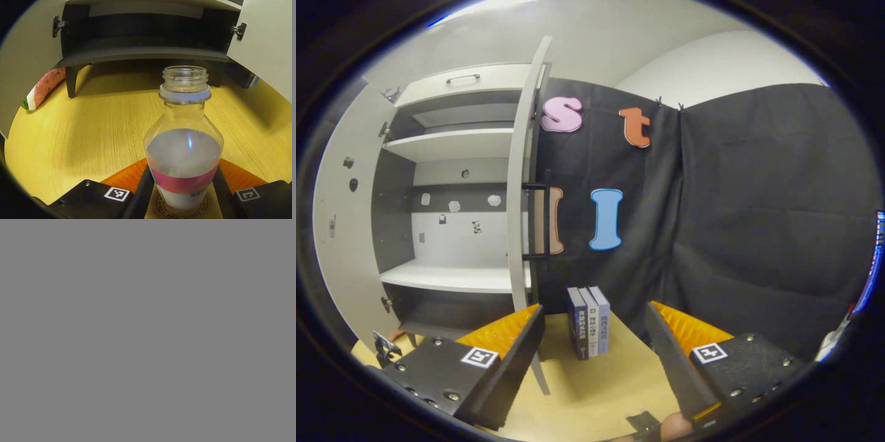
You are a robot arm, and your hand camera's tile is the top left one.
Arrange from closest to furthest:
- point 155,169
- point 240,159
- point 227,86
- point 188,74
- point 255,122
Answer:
1. point 188,74
2. point 155,169
3. point 240,159
4. point 255,122
5. point 227,86

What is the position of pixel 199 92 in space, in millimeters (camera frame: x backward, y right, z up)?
(-75, 32, 12)

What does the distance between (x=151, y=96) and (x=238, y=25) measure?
30.6 centimetres

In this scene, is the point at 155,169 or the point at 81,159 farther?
the point at 81,159

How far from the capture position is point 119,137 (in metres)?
0.23

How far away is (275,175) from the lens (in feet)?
0.42

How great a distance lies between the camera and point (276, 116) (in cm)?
24.3

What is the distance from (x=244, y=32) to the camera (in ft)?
0.65

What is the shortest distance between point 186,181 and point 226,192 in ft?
0.11

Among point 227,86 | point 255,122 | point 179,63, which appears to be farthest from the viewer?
point 179,63

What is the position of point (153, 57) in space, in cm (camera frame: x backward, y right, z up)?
(-25.3, 1.2, 11.9)

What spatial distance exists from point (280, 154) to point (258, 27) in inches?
13.11

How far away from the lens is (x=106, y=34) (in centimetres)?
40.2

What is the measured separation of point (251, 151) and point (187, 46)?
330 mm

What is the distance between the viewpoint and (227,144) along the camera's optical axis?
8.08 inches

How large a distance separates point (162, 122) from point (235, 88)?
0.37 m

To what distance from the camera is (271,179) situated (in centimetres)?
12.6

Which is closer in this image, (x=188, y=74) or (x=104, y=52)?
(x=188, y=74)

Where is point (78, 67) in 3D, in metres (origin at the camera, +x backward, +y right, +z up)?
(-0.267, -0.166, 0.105)

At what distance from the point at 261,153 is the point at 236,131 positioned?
0.08 meters

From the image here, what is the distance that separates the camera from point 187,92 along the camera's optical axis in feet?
0.25

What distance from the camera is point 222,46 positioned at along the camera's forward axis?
0.964 ft

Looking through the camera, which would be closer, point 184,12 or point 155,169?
point 155,169
